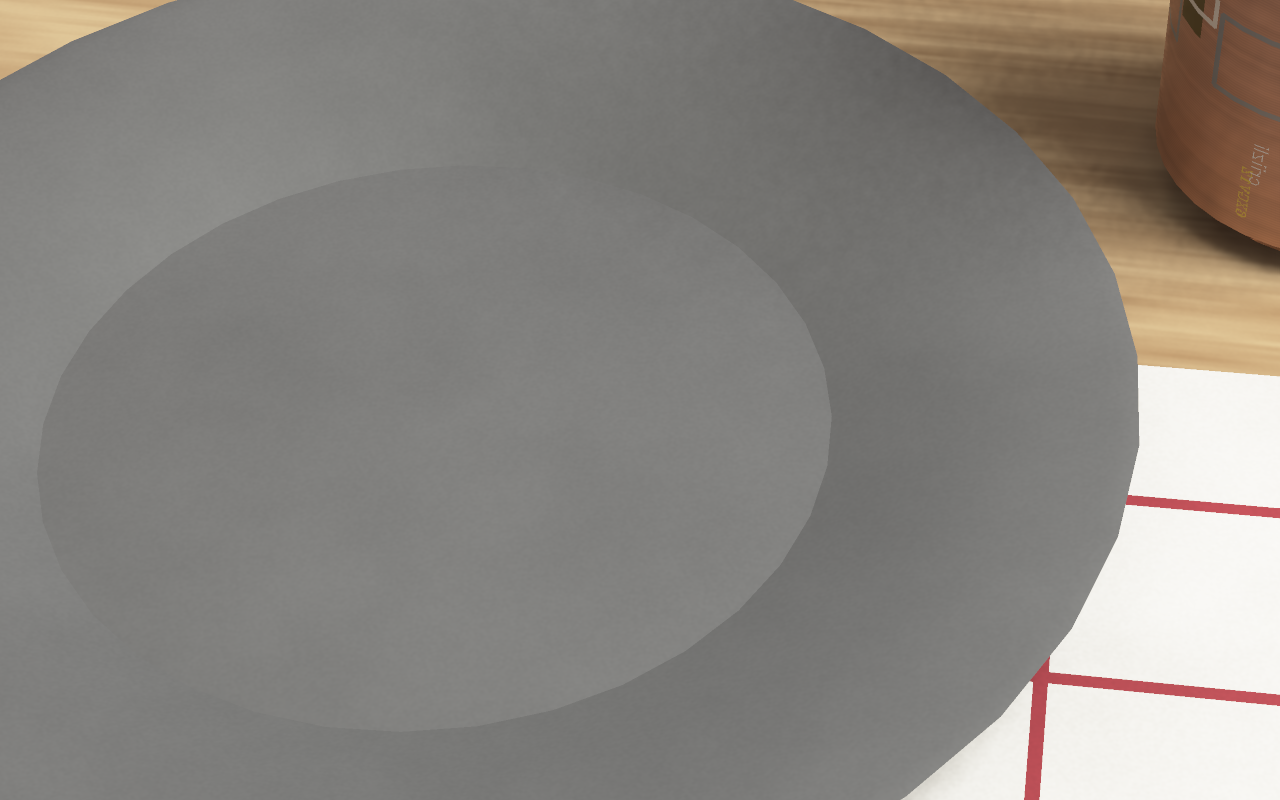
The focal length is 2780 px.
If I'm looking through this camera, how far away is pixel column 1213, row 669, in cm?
40.9 centimeters

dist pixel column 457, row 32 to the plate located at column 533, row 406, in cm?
9.1 centimeters

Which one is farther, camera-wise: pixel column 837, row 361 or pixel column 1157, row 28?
pixel column 1157, row 28

